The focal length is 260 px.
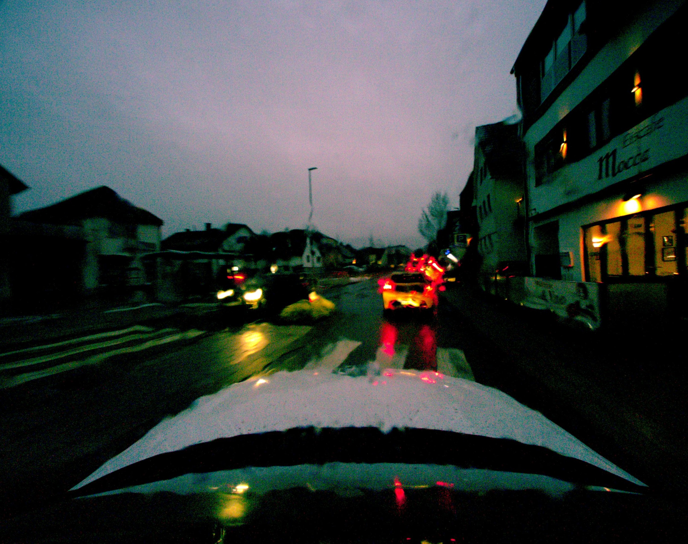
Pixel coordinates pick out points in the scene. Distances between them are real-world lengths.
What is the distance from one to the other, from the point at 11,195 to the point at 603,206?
95.5 feet

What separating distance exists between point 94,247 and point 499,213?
96.4 ft

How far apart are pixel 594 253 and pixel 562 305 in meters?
4.21

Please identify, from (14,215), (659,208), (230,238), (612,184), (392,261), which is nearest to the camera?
(659,208)

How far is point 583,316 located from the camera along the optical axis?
16.0 feet

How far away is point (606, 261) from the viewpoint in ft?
24.6

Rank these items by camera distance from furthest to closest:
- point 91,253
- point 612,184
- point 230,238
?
point 230,238 > point 91,253 > point 612,184

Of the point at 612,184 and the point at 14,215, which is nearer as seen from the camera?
the point at 612,184

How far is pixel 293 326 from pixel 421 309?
4050 mm

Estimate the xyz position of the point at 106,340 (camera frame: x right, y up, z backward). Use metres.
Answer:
(-5.54, -1.58, -5.89)

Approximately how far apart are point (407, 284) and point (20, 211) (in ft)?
78.8

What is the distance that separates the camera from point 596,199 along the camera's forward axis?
7.56m

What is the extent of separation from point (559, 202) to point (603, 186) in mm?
2104

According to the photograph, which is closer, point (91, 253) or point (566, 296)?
point (566, 296)

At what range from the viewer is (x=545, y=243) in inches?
439

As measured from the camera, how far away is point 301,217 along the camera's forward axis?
846 centimetres

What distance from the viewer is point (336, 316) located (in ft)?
25.8

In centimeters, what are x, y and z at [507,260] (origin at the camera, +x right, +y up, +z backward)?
(1009, 60, -1635)

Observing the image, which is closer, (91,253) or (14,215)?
(14,215)

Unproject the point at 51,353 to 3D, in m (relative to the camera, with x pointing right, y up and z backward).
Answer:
(-5.77, -1.59, -5.00)

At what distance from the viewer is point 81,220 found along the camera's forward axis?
19.1 meters

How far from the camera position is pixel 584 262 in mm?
8286

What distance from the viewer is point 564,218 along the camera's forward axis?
358 inches
